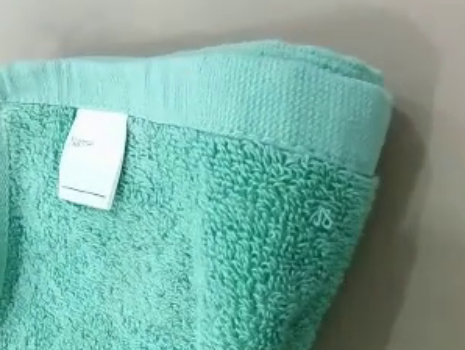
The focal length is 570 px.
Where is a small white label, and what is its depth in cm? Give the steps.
Pixel: (95, 161)
Endpoints: (82, 203), (102, 112)
Span in the image = sqrt((102 - 82)^2 + (203 - 112)^2) = 93 px
Physical span: about 2.9 cm
Distance = focal length * physical span / span in the image = 570 * 2.9 / 93 = 17.8 cm
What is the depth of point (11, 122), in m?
0.207
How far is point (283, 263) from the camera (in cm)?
12.0
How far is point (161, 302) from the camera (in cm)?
16.1
